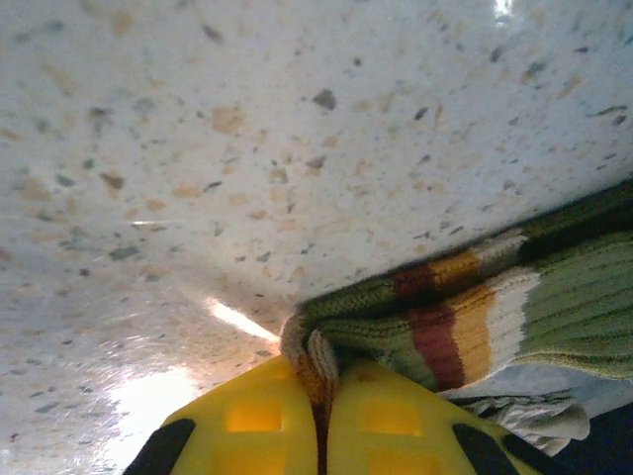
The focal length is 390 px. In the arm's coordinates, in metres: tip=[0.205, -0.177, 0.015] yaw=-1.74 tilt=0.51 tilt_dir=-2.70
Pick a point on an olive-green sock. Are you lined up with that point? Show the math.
Olive-green sock: at (554, 307)
Going straight down, the gripper lands at: (312, 349)
Offset right in the picture ≈ 0.059 m
Offset up in the picture ≈ 0.008 m
Picture right, in the arm's axes = (cos(yaw), sin(yaw)) = (cos(-1.74), sin(-1.74)) = (-0.168, -0.986)
Picture up, in the arm's axes = (-sin(yaw), cos(yaw)) = (0.986, -0.168)
Move = offset right · picture right + offset up · picture up = 0.059 · (-0.168, -0.986) + 0.008 · (0.986, -0.168) = (-0.002, -0.060) m
Target = tip + move = (0.205, -0.177) + (-0.002, -0.060) = (0.203, -0.237) m
Length of the move = √((-0.002)² + (-0.060)²) = 0.060 m
Lined up (within 0.02 m)? 0.060 ≥ 0.02, so no
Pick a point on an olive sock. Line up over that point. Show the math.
Olive sock: at (574, 307)
Going straight down, the gripper lands at: (312, 349)
Offset right in the picture ≈ 0.066 m
Offset up in the picture ≈ 0.006 m
Picture right, in the arm's axes = (cos(yaw), sin(yaw)) = (cos(-1.74), sin(-1.74)) = (-0.168, -0.986)
Picture up, in the arm's axes = (-sin(yaw), cos(yaw)) = (0.986, -0.168)
Move = offset right · picture right + offset up · picture up = 0.066 · (-0.168, -0.986) + 0.006 · (0.986, -0.168) = (-0.005, -0.066) m
Target = tip + move = (0.205, -0.177) + (-0.005, -0.066) = (0.200, -0.243) m
Length of the move = √((-0.005)² + (-0.066)²) = 0.066 m
Lined up before moving (within 0.02 m)? 0.066 ≥ 0.02, so no
